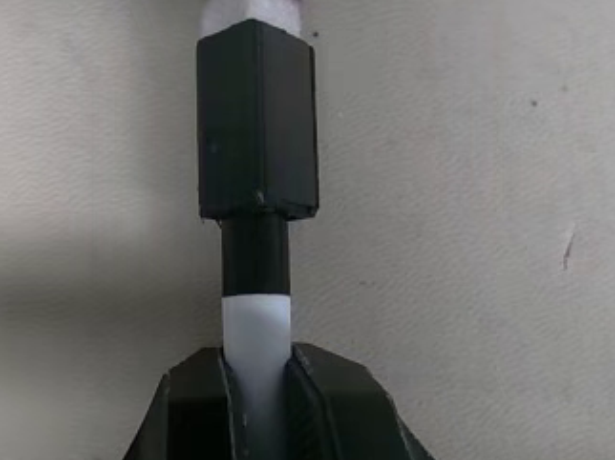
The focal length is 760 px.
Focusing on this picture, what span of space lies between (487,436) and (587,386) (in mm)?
16

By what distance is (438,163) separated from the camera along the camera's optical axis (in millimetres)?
113

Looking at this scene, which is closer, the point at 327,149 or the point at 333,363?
the point at 333,363

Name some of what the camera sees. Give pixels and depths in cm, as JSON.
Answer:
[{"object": "black cap", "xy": [256, 132], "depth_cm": 9.4}]

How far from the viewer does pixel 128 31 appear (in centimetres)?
11.4

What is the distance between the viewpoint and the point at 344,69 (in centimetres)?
11.4

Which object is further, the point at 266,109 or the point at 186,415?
the point at 266,109

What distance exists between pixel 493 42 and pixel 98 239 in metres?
0.07

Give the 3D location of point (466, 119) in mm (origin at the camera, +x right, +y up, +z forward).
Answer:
(23, 16, 115)

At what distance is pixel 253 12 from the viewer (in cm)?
10.0

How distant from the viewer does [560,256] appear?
0.11 metres

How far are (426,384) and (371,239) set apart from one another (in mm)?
22

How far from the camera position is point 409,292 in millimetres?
108

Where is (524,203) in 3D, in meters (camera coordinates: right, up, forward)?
(0.031, 0.003, 0.114)

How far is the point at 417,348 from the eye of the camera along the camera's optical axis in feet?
0.35

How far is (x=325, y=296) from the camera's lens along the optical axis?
10.6cm
